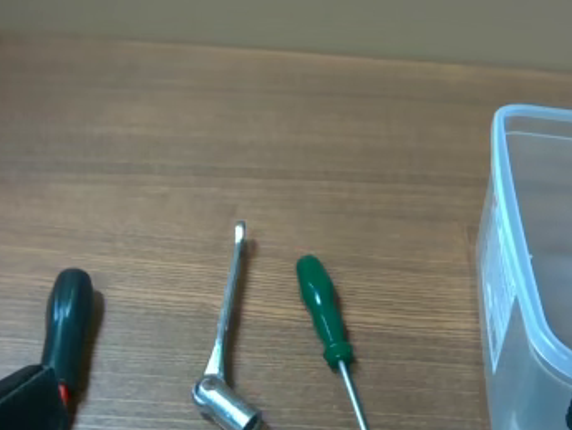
Seen through the back of a slide of this image, which side holds the dark rounded handle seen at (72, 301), right or left?
right

Which half of the photo could be discarded by mistake without losing the dark rounded handle, left or right?
right

